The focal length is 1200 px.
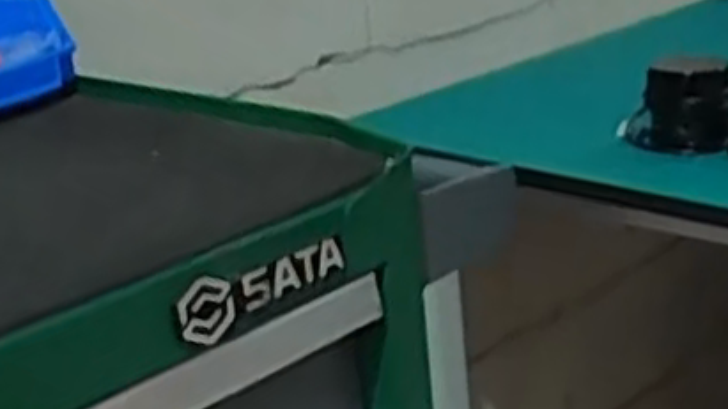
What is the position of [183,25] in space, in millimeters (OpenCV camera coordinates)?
(-181, -179, 1212)

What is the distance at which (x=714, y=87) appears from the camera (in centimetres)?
104.2

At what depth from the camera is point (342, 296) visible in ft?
2.012

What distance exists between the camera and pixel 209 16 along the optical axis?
120.9 cm

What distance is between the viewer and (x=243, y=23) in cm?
121.4

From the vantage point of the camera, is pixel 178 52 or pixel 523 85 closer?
pixel 178 52

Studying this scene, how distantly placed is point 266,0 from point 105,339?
2.458ft

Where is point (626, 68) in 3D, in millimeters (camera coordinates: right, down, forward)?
(304, -158, 1399)

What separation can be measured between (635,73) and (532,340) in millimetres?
442

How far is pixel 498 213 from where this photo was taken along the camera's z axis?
0.685 metres

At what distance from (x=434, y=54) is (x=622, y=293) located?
0.453 metres

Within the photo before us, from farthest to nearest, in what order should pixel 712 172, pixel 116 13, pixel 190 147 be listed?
1. pixel 116 13
2. pixel 712 172
3. pixel 190 147

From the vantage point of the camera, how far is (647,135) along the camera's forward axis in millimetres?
1090

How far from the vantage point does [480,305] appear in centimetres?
157.7

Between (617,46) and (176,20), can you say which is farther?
(617,46)

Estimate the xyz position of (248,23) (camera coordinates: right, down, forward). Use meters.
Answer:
(-0.116, -0.182, 1.215)

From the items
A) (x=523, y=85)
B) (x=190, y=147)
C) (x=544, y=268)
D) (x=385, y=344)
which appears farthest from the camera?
(x=544, y=268)

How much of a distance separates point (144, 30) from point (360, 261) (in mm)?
670

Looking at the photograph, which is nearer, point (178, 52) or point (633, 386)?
point (178, 52)

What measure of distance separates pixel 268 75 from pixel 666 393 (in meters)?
0.832

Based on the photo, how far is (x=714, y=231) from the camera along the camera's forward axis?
951 mm

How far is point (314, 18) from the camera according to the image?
1252mm

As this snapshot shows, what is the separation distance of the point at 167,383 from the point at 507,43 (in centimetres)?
107.4
